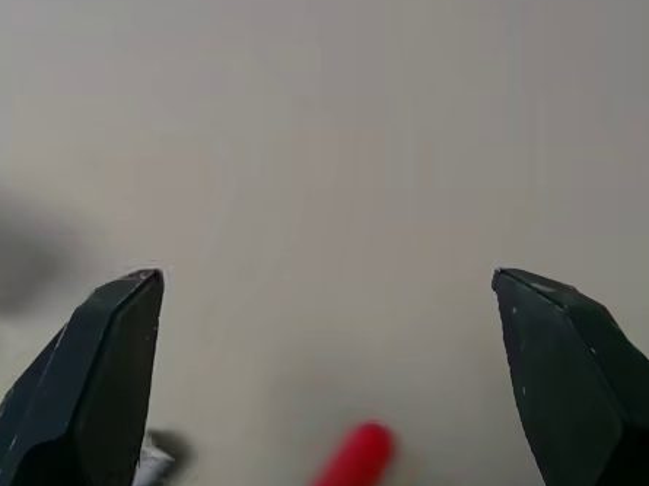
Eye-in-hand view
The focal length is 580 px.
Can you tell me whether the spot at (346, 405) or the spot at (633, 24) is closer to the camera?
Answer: The spot at (346, 405).
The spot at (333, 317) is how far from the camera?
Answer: Roughly 22.1 centimeters.
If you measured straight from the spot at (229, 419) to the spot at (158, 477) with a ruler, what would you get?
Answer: Roughly 3.2 centimeters.
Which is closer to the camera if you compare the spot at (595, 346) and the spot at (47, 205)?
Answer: The spot at (595, 346).
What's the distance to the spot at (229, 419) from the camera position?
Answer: Roughly 20.6 centimeters.
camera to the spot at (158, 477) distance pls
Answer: Roughly 19.8 centimeters.
